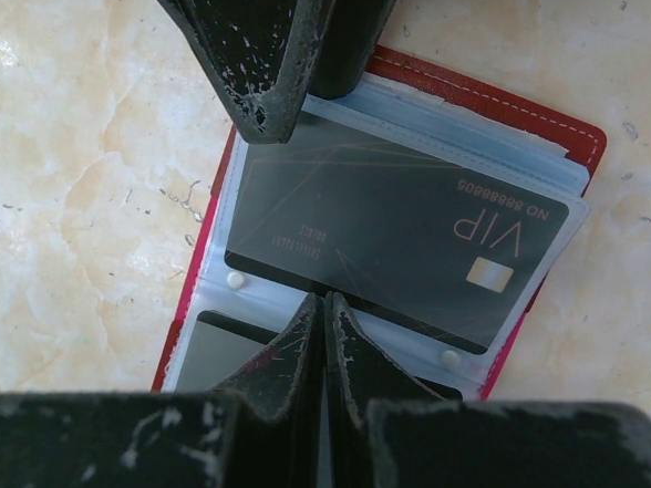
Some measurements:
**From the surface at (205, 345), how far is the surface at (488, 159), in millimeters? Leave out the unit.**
99

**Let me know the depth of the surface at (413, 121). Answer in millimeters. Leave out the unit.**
133

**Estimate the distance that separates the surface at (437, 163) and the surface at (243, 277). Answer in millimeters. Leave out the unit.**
67

